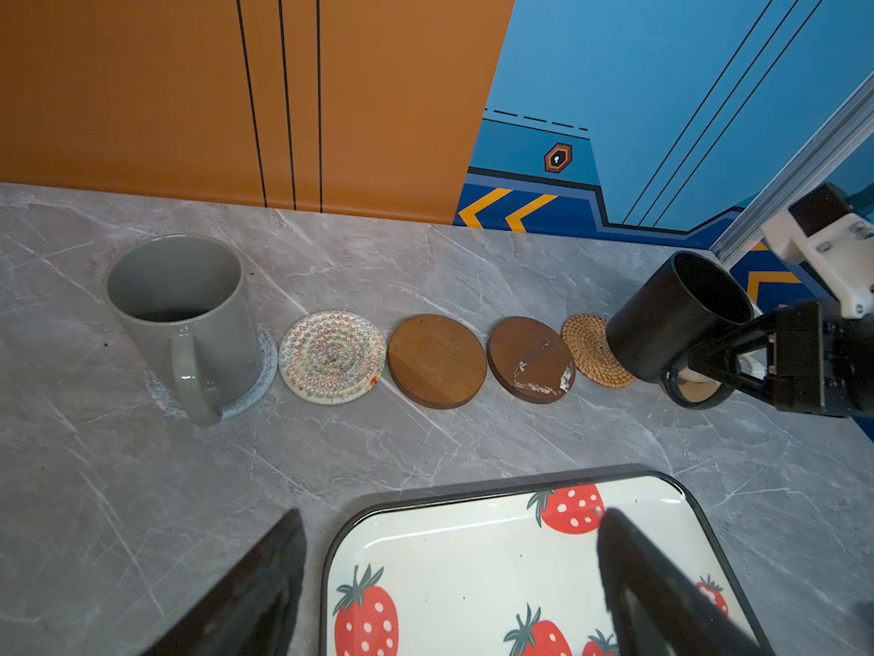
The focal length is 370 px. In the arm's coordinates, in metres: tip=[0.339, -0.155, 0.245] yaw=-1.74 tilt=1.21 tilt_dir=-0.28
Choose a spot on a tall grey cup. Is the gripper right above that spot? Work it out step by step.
Tall grey cup: pixel (177, 285)
Spot straight below the gripper: (362, 625)
Gap right in the image ≈ -0.177 m
Gap up in the image ≈ 0.187 m
Image right, in the arm's axes = (cos(yaw), sin(yaw)) = (cos(-1.74), sin(-1.74)) = (-0.168, -0.986)
Image up, in the arm's axes = (-sin(yaw), cos(yaw)) = (0.986, -0.168)
Move = gap right · image right + gap up · image up = -0.177 · (-0.168, -0.986) + 0.187 · (0.986, -0.168) = (0.214, 0.143) m
Target = tip + move = (0.339, -0.155) + (0.214, 0.143) = (0.553, -0.012) m
Distance to move = √(0.214² + 0.143²) = 0.257 m
Lined up (within 0.02 m)? 0.257 ≥ 0.02, so no
